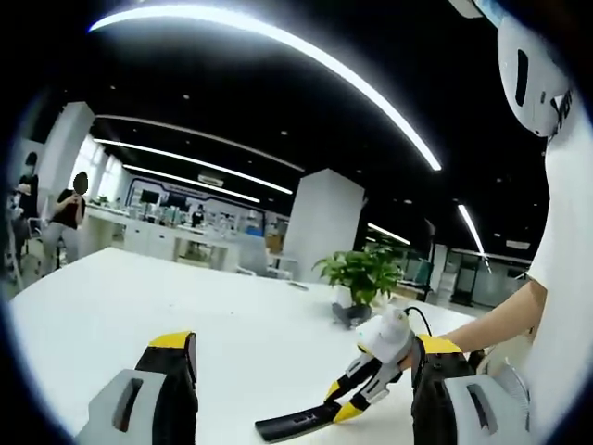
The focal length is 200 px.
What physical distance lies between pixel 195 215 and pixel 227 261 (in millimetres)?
2121

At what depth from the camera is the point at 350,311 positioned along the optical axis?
28.98 inches

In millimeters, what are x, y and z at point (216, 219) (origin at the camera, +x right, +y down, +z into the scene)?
(-1995, -423, 3993)

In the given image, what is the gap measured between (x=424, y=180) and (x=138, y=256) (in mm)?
3291

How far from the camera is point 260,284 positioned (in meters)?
1.000

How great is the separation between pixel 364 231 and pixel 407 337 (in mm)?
3079

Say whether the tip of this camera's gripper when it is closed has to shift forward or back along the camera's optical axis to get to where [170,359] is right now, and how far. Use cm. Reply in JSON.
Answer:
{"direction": "back", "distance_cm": 6.2}

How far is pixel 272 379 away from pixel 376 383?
19.8 cm

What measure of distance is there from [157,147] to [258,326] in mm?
3759

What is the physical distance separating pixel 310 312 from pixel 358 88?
1.713m

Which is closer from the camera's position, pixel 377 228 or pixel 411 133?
pixel 411 133

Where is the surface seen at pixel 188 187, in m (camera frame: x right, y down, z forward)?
(-2.595, -1.113, 3.638)

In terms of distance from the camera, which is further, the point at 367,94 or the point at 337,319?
the point at 367,94

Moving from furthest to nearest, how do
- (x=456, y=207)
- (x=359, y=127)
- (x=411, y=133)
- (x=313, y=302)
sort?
(x=456, y=207)
(x=359, y=127)
(x=411, y=133)
(x=313, y=302)

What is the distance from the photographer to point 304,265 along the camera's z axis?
260.8 cm

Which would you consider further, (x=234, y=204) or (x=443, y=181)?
(x=234, y=204)

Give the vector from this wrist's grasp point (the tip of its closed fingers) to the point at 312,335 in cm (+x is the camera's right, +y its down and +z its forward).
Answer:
(2.1, 24.3, 42.2)

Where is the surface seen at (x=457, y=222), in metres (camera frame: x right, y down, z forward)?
(3.203, -0.349, 3.261)

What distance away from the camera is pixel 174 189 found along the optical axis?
349.2 centimetres

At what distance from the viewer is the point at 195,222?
367.9cm

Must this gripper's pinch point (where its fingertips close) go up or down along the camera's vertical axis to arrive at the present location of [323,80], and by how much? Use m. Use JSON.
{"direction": "up", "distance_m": 1.438}

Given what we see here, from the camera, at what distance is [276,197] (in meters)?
4.290

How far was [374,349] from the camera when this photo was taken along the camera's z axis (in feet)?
0.720

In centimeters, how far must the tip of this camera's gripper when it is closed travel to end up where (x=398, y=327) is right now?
16.6

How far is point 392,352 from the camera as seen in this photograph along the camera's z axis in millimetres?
209

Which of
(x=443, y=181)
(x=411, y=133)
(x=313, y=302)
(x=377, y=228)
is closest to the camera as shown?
(x=313, y=302)

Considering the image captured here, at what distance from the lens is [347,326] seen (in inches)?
26.15
